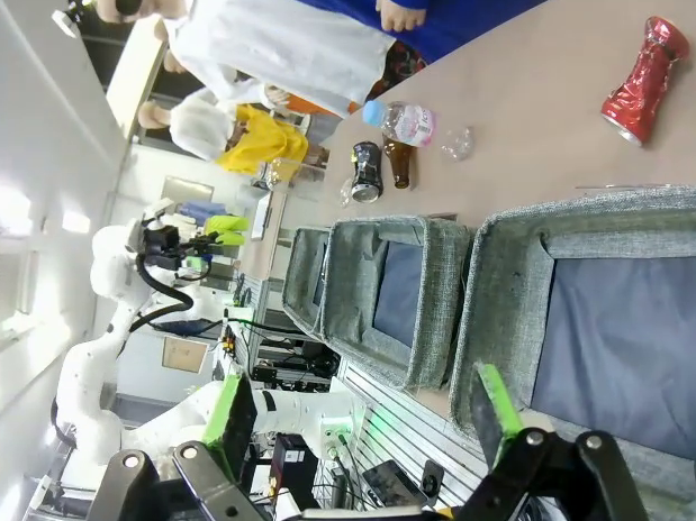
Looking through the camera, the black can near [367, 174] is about 0.83 m away.
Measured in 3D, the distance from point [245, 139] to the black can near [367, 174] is 1.88 m.
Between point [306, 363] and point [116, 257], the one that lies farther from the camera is point [306, 363].
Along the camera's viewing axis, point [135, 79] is 4.67 m out.
